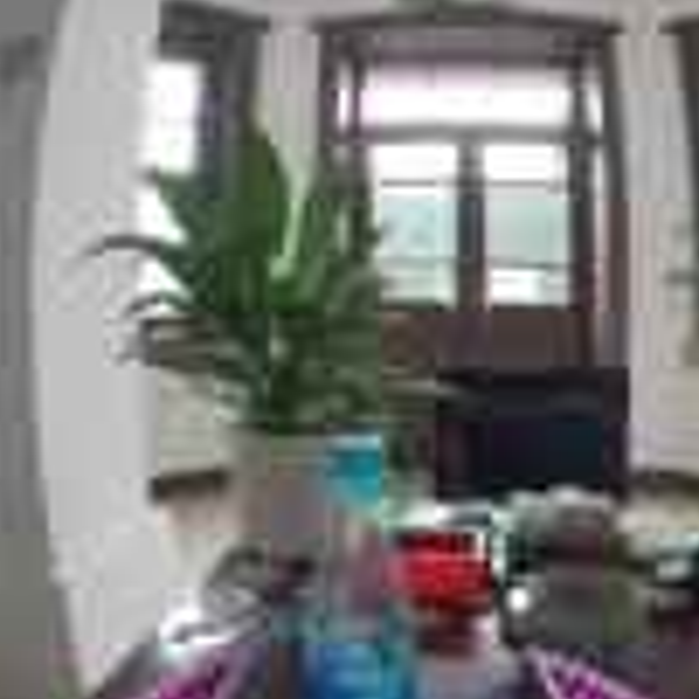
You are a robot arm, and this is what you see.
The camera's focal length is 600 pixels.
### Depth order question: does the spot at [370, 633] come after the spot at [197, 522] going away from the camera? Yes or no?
No.

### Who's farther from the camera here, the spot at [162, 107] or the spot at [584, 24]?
The spot at [162, 107].

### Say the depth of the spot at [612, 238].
3.35 m.

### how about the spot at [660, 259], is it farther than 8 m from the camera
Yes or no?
No.

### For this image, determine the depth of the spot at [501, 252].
3.87 m.

